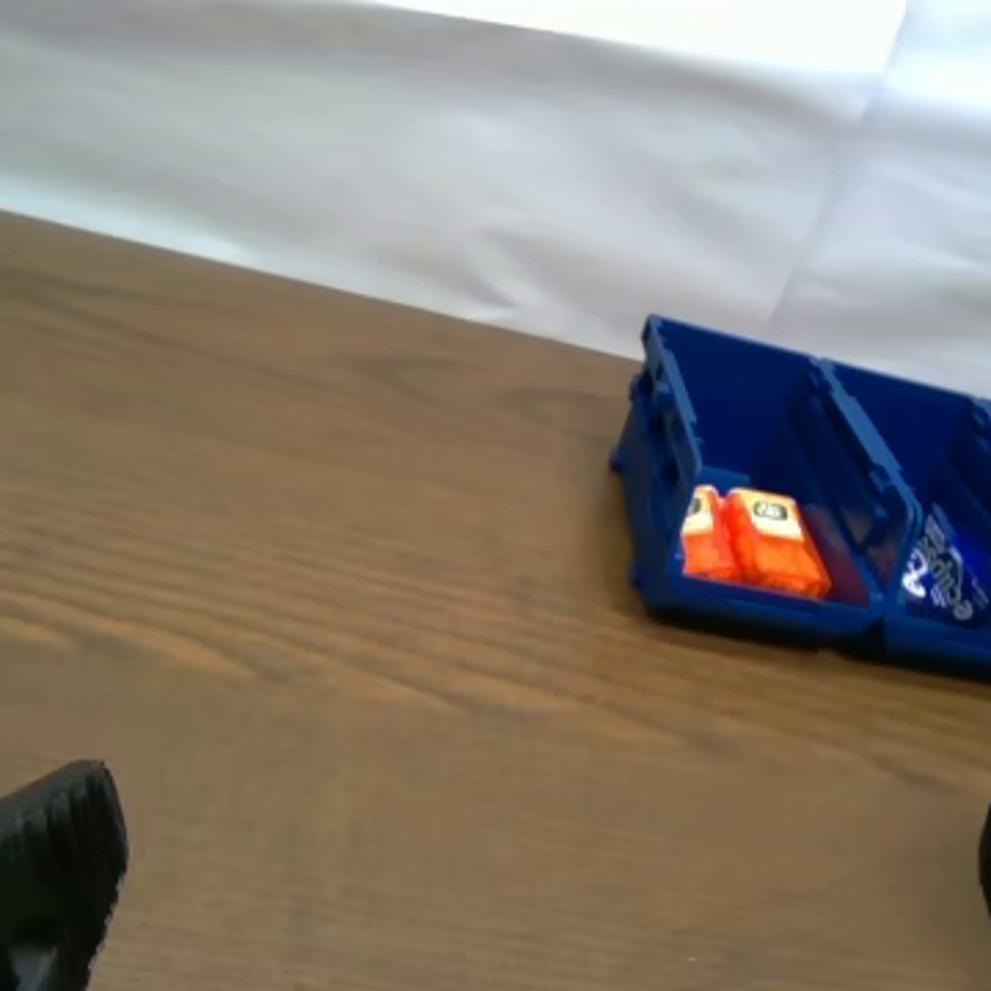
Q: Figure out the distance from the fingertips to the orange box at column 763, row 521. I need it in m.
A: approximately 0.34 m
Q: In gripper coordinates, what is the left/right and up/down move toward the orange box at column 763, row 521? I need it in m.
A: 0.09 m to the right and 0.12 m down
